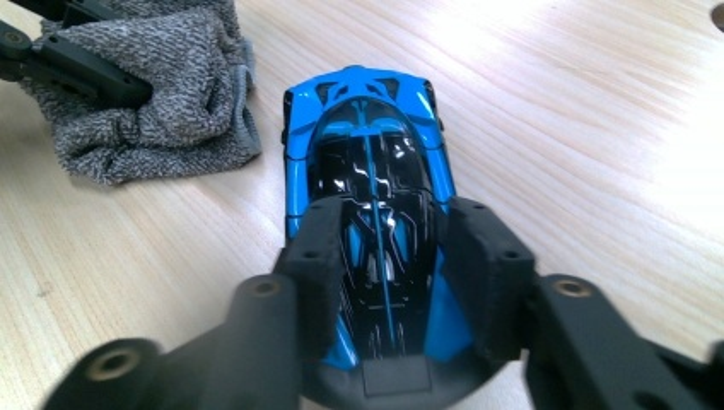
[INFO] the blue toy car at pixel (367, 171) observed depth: 0.129 m.
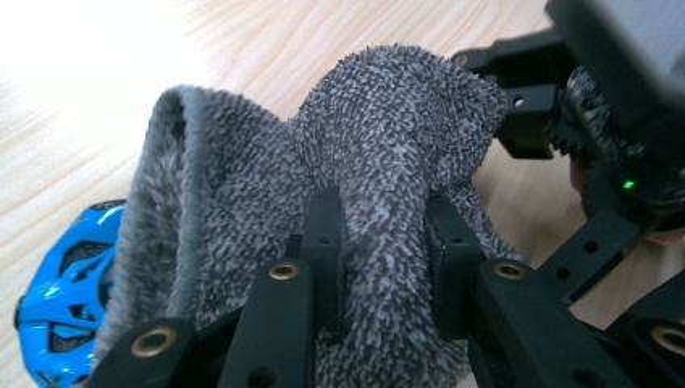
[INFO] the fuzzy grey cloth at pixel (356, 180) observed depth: 0.079 m.
